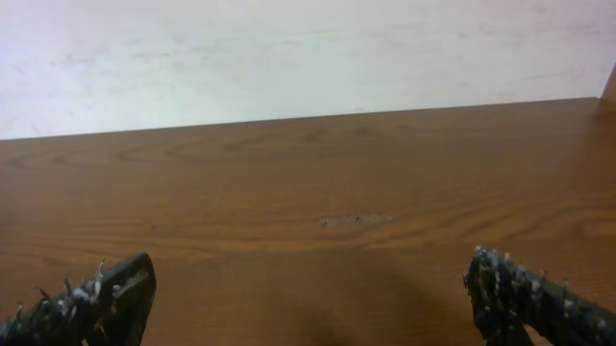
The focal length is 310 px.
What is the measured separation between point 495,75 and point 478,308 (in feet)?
1.846

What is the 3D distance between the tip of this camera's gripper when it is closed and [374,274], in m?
0.210

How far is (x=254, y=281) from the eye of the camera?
29.1 centimetres

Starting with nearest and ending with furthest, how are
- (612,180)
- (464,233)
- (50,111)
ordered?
(464,233) → (612,180) → (50,111)

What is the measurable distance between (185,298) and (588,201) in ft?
1.422

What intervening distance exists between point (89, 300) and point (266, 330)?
0.204 meters

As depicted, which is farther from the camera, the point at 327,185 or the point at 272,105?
the point at 272,105

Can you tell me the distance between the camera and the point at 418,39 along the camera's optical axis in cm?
50.2

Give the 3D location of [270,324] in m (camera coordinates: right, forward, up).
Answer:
(-0.028, 0.253, -0.125)

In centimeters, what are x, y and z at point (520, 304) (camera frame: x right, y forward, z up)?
(4.8, 6.8, -2.9)

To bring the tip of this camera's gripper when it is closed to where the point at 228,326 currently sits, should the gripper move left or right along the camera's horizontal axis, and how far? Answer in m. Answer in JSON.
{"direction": "left", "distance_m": 0.063}

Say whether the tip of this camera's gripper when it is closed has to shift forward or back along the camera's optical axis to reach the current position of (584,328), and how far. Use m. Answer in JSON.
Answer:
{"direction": "back", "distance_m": 0.039}

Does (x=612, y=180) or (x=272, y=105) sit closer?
(x=612, y=180)

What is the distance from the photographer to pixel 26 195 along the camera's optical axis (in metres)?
0.450

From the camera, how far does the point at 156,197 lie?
0.417 meters

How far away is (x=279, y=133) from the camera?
21.58 inches

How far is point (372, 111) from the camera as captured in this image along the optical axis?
1.874 ft

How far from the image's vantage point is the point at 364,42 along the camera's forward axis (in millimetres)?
508

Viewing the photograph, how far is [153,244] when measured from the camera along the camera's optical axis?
34.3 cm

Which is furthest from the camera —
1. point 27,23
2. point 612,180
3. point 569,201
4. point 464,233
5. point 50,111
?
point 50,111

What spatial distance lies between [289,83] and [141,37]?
256mm

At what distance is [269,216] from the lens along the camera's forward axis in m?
0.365

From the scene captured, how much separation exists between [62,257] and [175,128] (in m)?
0.316

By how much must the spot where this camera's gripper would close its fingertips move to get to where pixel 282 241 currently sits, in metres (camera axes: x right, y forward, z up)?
(-0.024, 0.236, -0.039)

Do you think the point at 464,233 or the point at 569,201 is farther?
the point at 569,201

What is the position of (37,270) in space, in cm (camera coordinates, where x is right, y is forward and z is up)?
(-28.2, 32.5, -10.4)

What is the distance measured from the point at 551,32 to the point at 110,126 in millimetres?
786
